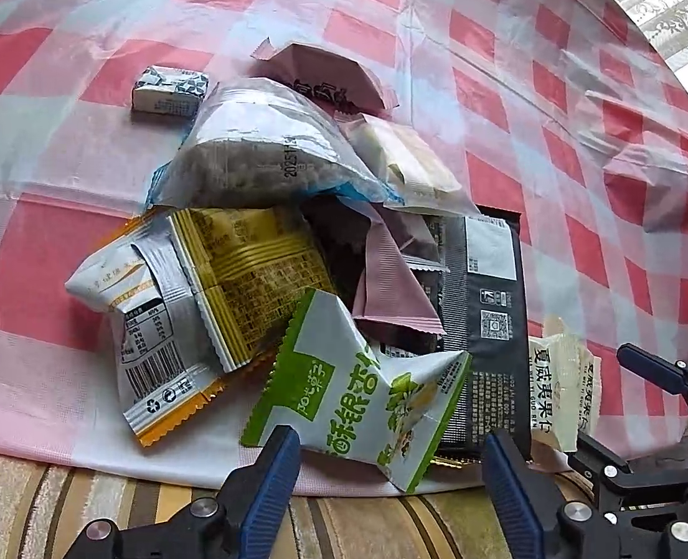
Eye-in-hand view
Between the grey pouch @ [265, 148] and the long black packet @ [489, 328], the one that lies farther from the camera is the long black packet.
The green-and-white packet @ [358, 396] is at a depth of 12 cm.
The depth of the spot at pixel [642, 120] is 34 cm.
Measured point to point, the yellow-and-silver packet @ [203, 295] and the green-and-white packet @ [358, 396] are 6 cm apart.
